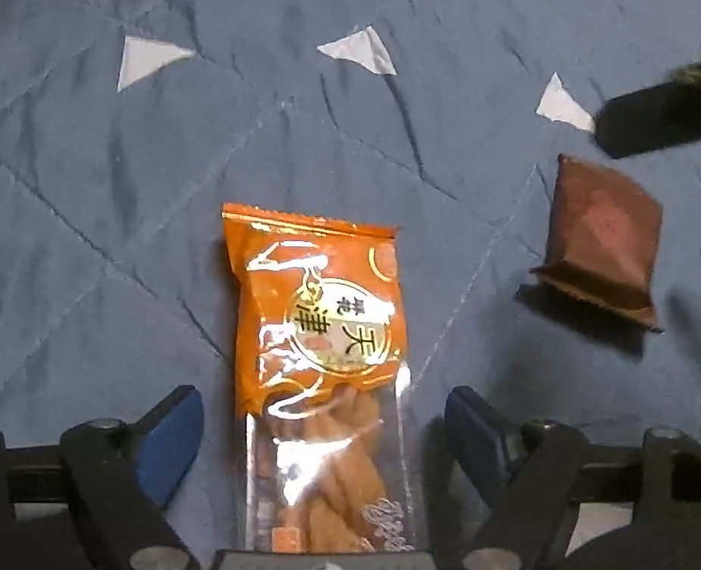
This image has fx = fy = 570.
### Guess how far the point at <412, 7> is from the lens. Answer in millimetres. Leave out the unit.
279

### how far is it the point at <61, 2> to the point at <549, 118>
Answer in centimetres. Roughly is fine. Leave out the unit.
27

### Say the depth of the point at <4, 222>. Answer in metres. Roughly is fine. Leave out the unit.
0.18

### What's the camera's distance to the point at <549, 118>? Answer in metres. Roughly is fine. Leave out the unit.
0.25

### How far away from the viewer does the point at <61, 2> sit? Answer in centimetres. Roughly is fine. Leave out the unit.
26

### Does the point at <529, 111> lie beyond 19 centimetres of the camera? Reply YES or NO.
YES

